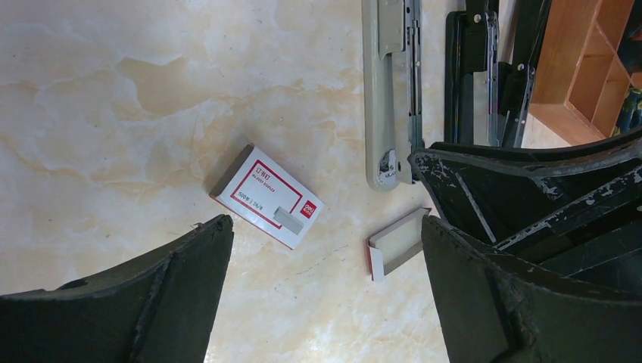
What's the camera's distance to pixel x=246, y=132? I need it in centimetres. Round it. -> 20 centimetres
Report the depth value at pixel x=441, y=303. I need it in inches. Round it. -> 5 inches
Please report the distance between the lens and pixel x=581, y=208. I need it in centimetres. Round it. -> 14 centimetres
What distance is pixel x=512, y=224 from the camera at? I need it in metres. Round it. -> 0.17 metres
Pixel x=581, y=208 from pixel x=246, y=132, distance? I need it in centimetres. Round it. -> 17 centimetres
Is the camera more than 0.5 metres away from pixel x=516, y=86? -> No
